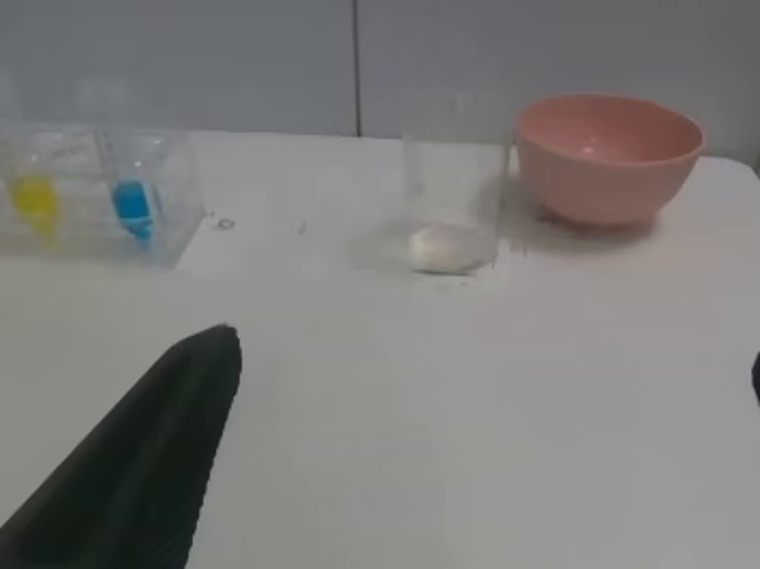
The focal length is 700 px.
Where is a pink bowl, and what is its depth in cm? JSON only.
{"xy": [574, 133], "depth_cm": 60.3}
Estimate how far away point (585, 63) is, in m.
0.639
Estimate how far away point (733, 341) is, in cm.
45.5
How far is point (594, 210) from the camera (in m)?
0.523
